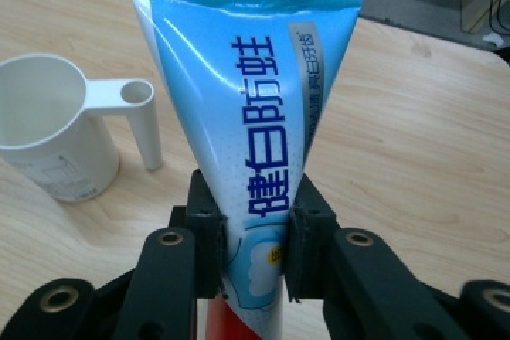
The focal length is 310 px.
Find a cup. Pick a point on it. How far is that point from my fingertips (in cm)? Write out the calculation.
Where the fingertips would meet: pixel (243, 187), depth ≈ 11.2 cm
Cup: pixel (37, 108), depth ≈ 23.7 cm
Forward = object depth − fingertip depth = 23.7 − 11.2 = 12.5 cm
Right of the fingertips ≈ -14.9 cm
Down from the fingertips ≈ -5.4 cm
Total distance = √(forward² + right² + down²) = √(12.5² + (-14.9)² + (-5.4)²) = 20.2 cm
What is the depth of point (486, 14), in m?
1.25
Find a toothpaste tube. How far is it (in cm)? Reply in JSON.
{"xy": [247, 54], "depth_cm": 7.4}
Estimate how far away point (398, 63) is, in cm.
36.0
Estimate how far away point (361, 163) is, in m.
0.29
